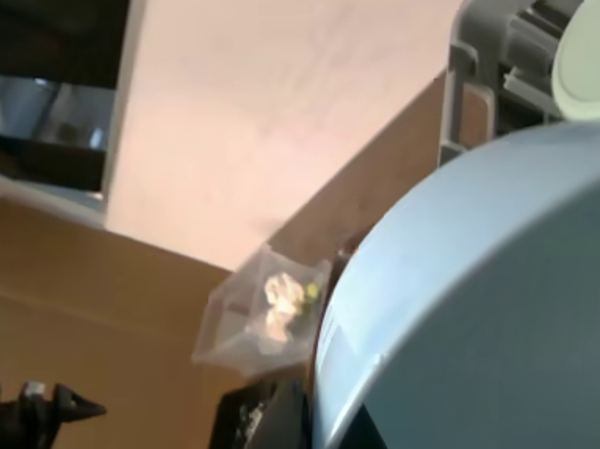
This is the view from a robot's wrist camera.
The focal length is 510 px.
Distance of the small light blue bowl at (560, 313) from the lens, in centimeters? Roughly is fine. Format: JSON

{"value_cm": 12}

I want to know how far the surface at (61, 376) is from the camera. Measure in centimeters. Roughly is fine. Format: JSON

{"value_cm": 115}

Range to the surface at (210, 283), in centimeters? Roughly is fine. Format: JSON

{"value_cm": 136}

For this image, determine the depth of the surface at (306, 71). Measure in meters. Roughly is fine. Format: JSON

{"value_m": 0.67}

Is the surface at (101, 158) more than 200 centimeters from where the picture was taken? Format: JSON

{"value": false}

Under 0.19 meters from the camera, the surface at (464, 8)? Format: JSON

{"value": false}

